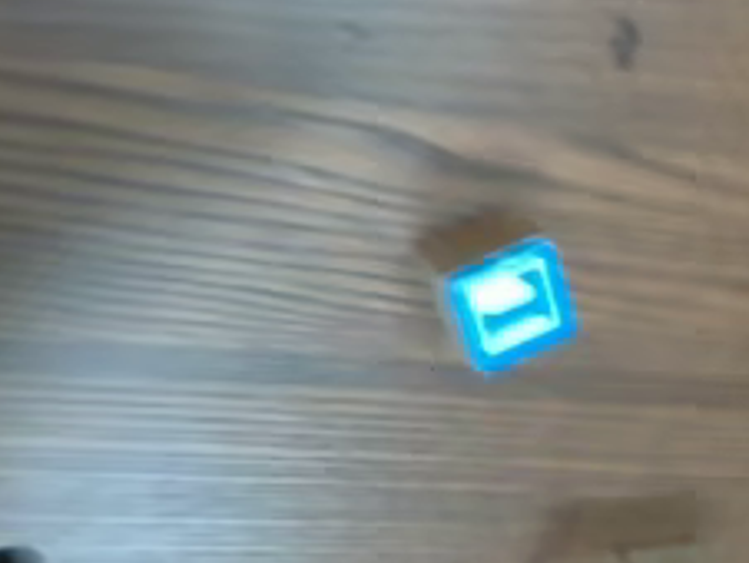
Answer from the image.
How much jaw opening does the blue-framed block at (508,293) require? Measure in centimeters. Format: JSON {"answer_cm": 3.2}
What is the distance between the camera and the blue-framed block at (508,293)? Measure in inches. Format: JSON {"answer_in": 11.2}
